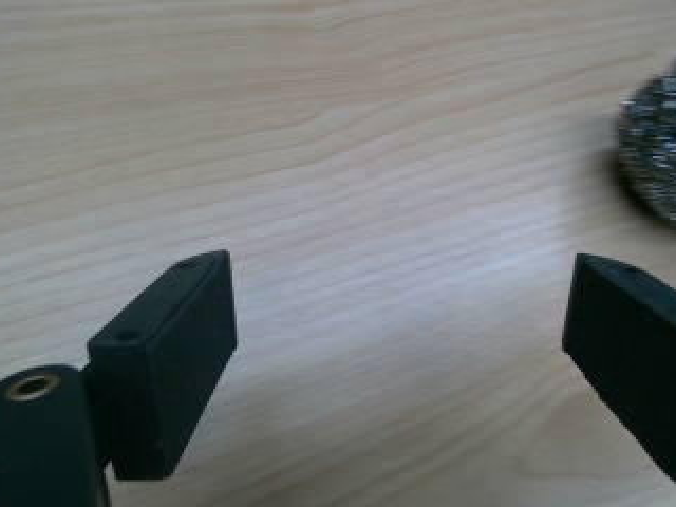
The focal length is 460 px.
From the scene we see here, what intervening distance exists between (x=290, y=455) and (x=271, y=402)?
0.55 inches

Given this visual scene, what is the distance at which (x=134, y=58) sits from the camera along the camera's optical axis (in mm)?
178

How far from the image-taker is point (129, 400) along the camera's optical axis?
0.064 metres

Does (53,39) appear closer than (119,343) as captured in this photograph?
No

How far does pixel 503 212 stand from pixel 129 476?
131 millimetres

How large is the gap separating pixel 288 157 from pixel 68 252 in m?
0.074

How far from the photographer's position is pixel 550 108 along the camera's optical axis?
179 millimetres

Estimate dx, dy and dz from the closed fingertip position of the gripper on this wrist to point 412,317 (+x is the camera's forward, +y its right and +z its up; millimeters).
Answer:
(22, 7, -12)

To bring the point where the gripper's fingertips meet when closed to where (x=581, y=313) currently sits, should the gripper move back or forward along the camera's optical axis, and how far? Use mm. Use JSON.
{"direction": "back", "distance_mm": 28}

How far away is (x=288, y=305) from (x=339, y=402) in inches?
1.22

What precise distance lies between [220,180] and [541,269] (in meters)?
0.108

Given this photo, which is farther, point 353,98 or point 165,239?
point 353,98

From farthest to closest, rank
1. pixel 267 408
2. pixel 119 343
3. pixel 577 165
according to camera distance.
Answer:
pixel 577 165
pixel 267 408
pixel 119 343

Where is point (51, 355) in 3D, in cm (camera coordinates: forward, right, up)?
(12.3, -7.5, -2.7)

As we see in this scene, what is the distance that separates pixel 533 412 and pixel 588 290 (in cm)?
5.5

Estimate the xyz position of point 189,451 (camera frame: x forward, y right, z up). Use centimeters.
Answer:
(11.4, -3.7, -4.9)

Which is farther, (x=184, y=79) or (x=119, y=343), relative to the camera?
(x=184, y=79)

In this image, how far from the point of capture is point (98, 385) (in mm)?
63

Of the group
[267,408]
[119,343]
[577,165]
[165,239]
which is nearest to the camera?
[119,343]

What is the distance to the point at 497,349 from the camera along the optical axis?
0.427 ft

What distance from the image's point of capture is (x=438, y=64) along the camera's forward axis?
0.188m

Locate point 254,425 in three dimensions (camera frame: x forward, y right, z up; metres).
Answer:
(0.117, -0.021, -0.044)

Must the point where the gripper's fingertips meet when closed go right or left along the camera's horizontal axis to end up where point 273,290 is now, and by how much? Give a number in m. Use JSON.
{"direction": "left", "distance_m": 0.034}

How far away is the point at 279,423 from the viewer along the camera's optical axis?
11.8cm

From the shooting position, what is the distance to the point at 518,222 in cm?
15.2

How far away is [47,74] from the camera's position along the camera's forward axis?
0.171 meters

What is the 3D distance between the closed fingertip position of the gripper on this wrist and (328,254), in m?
0.036
